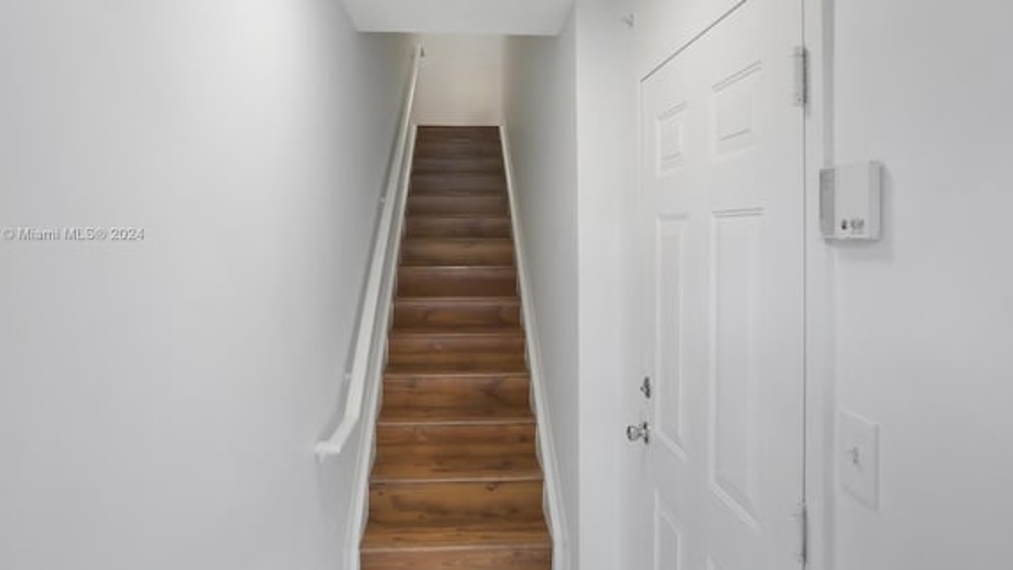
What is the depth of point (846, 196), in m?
0.793
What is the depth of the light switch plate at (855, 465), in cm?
80.1
